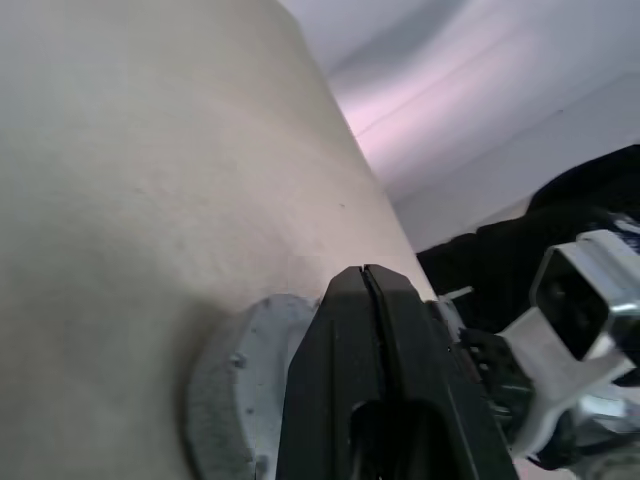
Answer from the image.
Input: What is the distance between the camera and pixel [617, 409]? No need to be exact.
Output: approx. 0.20 m
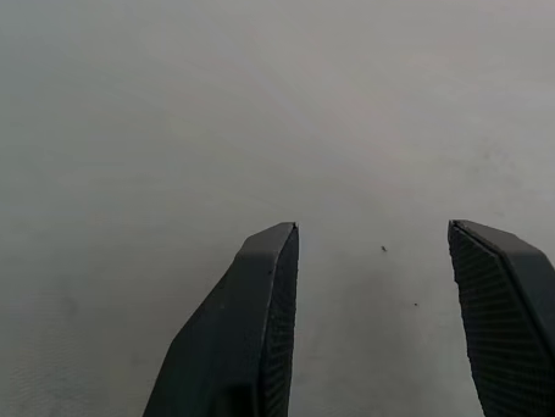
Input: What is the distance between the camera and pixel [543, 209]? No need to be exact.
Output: approx. 0.17 m
